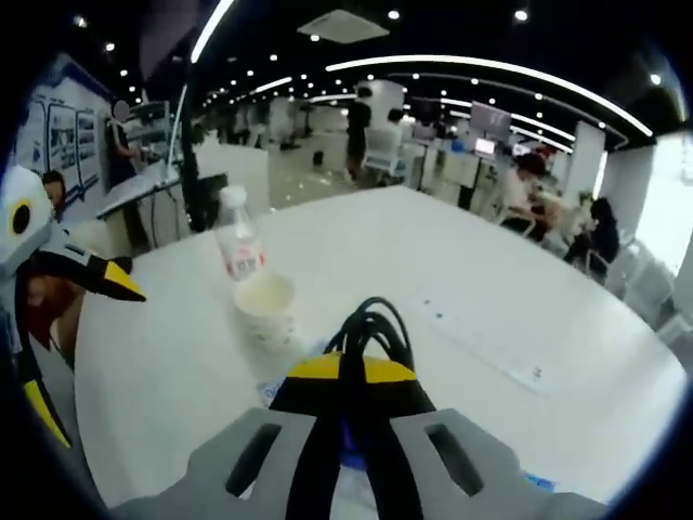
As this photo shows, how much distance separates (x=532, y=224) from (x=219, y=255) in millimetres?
2154

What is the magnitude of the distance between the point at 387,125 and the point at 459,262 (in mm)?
2561

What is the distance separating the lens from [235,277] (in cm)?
26.4

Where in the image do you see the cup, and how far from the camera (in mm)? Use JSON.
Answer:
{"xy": [267, 303], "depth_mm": 228}

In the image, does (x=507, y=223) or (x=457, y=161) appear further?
(x=457, y=161)

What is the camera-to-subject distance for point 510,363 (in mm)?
249

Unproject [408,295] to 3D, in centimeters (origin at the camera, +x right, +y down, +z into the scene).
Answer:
(9.6, 6.6, 37.2)

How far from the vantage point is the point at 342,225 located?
1.883 ft

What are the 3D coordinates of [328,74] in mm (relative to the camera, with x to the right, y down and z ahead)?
(-498, -3973, 3863)

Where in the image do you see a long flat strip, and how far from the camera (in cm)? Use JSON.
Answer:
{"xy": [482, 341], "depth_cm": 28.8}

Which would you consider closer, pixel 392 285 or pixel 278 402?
pixel 278 402

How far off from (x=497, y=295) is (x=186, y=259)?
2.093 ft

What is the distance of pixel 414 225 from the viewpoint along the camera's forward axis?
61.8 centimetres

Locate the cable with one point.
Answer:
[373, 323]

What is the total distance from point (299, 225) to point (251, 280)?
1.050ft

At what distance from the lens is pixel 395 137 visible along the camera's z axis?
2.384 m

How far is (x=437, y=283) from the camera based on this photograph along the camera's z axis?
1.330ft

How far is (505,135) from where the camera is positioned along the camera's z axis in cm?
216.6

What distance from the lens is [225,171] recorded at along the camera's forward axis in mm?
1607

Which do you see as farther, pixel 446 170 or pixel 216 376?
pixel 446 170
